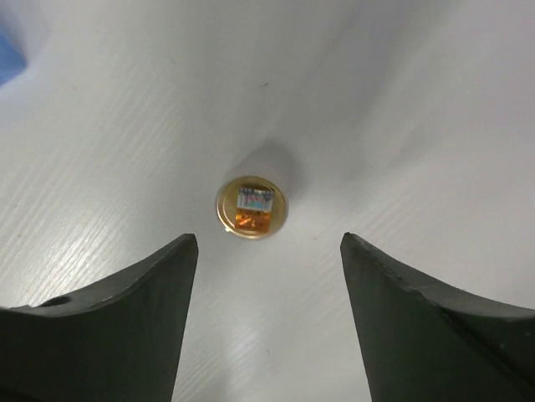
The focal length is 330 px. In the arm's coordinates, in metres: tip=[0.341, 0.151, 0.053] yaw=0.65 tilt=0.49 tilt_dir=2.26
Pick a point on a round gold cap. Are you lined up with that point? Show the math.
Round gold cap: at (251, 207)
Spot straight below the gripper: (270, 216)
Gap right in the picture ≈ -0.009 m
Gap up in the picture ≈ 0.006 m
Picture right, in the arm's axes = (cos(yaw), sin(yaw)) = (cos(0.65), sin(0.65)) = (0.796, 0.605)
Picture up, in the arm's axes = (-sin(yaw), cos(yaw)) = (-0.605, 0.796)
Move = gap right × picture right + gap up × picture up = -0.009 × (0.796, 0.605) + 0.006 × (-0.605, 0.796) = (-0.011, -0.001) m
Goal = tip + move = (0.341, 0.151) + (-0.011, -0.001) = (0.330, 0.150) m
Distance to move = √((-0.011)² + (-0.001)²) = 0.011 m
Lined up (within 0.02 m)? 0.011 < 0.02, so yes
